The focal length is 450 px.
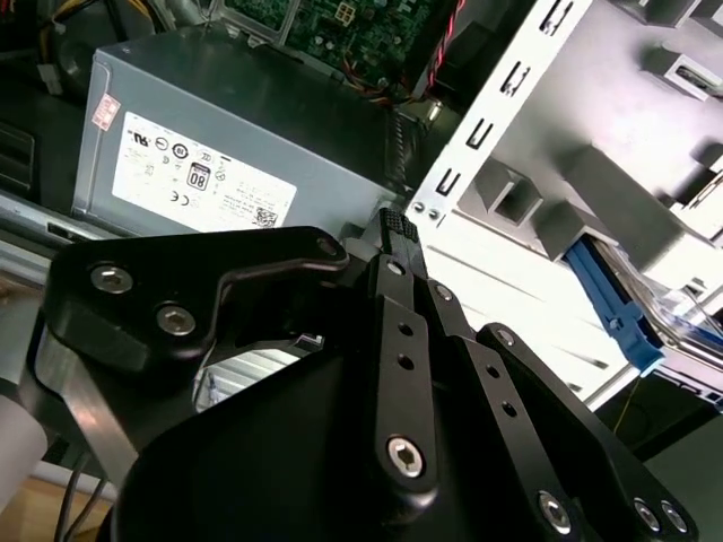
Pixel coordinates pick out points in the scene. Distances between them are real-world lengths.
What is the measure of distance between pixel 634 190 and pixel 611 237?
0.07 m

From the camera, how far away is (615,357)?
1.499 ft

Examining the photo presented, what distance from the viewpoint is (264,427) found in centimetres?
6.7

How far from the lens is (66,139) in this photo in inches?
11.34

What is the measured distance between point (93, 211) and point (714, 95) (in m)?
0.39

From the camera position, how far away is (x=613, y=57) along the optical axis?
0.985 feet

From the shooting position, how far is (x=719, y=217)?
1.132 feet

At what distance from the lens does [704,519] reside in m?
1.55

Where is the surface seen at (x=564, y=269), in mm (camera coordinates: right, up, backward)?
(185, -1, -403)

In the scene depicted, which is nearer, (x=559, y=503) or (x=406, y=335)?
(x=559, y=503)

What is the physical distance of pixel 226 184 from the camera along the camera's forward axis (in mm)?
201

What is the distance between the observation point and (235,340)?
3.90 inches

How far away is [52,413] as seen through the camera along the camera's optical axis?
81 millimetres

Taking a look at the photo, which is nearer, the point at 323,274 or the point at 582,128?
the point at 323,274

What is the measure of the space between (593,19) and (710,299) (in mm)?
287

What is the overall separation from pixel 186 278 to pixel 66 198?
20.1cm

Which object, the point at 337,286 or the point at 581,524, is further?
the point at 337,286

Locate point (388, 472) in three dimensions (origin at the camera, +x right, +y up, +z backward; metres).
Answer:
(0.004, -0.028, -0.060)

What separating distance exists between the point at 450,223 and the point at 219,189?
23.0 cm

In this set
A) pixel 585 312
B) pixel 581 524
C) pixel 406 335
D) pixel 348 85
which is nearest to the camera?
pixel 581 524

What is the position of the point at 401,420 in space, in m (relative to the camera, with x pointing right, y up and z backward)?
(0.007, -0.024, -0.070)

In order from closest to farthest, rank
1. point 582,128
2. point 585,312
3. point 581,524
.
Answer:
point 581,524, point 582,128, point 585,312

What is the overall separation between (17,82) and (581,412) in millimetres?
395
